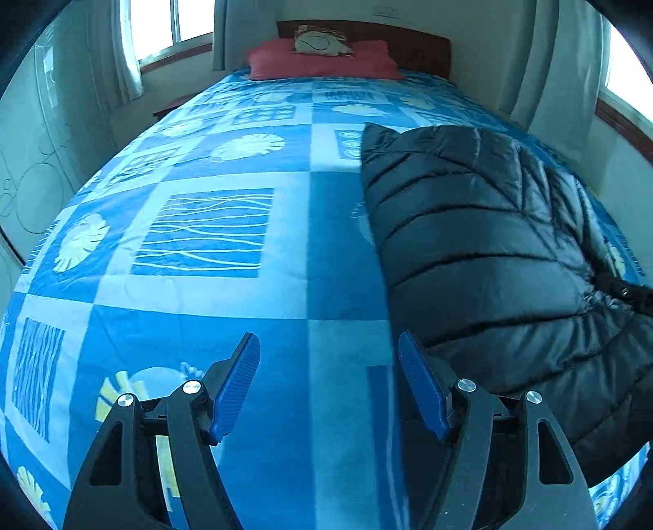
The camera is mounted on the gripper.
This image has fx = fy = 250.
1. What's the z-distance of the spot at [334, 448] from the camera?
13.8 centimetres
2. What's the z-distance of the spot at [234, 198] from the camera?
28.2 centimetres
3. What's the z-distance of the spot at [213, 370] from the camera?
8.0 centimetres
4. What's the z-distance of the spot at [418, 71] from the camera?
118.5 centimetres
